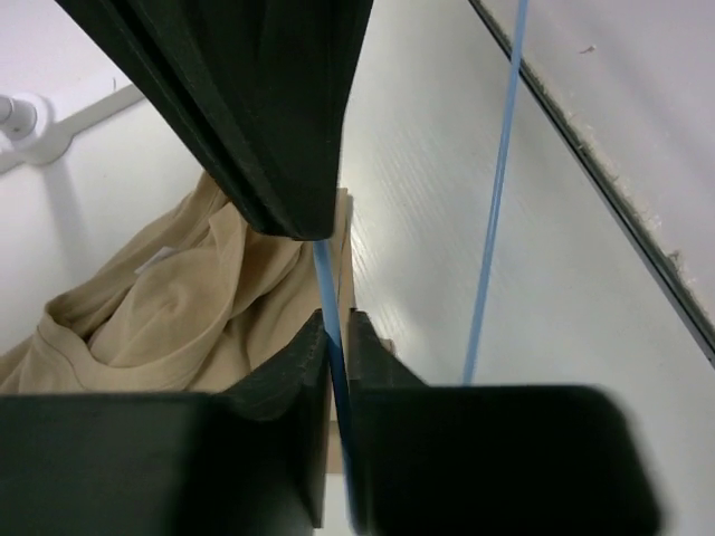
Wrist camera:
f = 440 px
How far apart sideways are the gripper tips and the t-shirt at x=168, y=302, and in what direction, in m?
left 0.120
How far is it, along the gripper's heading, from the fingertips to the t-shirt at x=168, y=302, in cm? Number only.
8.6
